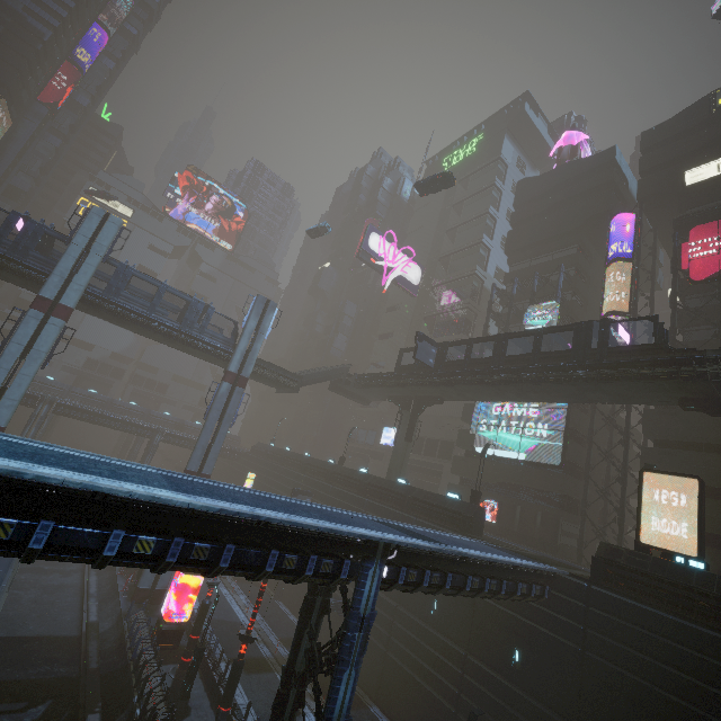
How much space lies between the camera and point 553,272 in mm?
37969

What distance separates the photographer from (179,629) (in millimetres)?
23812

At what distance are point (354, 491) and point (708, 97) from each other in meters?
50.5

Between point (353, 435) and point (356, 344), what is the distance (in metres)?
20.9

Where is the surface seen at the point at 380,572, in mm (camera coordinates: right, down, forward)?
(684, 7372, 12516)

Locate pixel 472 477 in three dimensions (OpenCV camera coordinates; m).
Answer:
(11.59, 12.06, 37.28)

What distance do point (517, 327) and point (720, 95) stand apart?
27.0m

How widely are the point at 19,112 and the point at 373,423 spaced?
296 feet

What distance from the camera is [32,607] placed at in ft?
83.0

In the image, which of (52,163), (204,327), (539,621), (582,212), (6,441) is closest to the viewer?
(6,441)

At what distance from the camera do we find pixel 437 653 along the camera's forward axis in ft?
73.1

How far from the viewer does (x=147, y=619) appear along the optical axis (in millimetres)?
26062

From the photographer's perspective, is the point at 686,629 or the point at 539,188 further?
the point at 539,188

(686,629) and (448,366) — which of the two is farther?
(448,366)

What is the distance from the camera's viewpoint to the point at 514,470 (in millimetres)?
34188

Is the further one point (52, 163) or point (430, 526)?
point (52, 163)

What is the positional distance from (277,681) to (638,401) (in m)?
29.8

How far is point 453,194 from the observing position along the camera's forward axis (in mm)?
69562

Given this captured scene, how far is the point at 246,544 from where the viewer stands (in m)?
10.4

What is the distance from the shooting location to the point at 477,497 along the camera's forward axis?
1075 inches

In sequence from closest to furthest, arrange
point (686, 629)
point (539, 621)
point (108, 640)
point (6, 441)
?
point (6, 441) < point (686, 629) < point (539, 621) < point (108, 640)

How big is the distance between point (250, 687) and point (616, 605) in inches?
837

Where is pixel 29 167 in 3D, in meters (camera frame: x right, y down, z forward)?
(-66.55, -38.89, 72.56)
